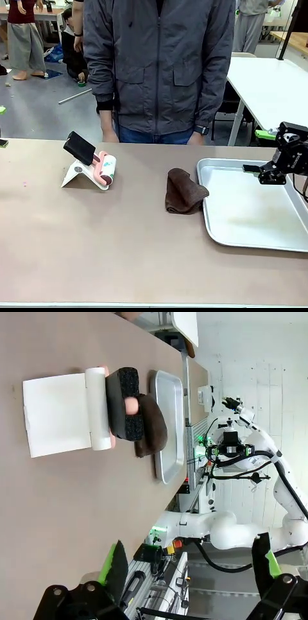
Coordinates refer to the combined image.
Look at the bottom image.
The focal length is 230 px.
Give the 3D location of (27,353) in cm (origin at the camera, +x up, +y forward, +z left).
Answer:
(15.1, 25.7, 17.3)

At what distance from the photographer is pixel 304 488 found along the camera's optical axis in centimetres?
339.0

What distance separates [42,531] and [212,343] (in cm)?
380.0

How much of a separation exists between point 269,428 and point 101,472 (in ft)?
11.69

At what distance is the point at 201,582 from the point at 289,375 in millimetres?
3604

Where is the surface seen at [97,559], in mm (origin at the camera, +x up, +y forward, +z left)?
(-186, 434, 115)

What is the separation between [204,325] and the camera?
3239mm

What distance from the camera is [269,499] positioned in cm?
352.0

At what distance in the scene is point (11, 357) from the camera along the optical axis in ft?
0.76

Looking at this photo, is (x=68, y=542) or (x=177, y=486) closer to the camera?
(x=68, y=542)

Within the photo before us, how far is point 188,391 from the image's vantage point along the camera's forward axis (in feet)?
6.39

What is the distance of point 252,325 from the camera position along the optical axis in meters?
2.95

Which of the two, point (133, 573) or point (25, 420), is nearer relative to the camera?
point (25, 420)

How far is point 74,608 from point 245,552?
445.6cm

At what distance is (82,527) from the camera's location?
393 mm

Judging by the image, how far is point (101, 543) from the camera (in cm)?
44.6
